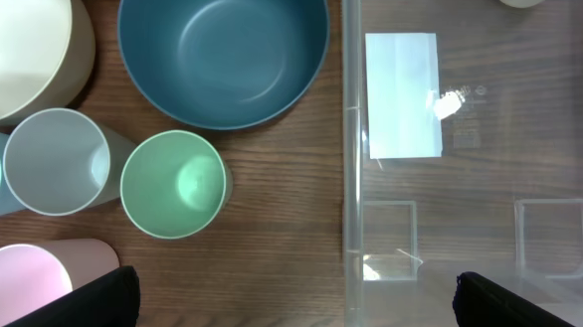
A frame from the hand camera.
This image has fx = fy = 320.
1. I need the actual distance from pixel (244,250) to pixel (171,12), not the on-screen one. (in metres) Digits only.
0.234
2. Tell me the distance from the viewpoint to pixel (353,138). (in metres) Digits only.
0.189
3. How far off is pixel (490,14) from whoever took this picture (metres)? Digits only.
0.318
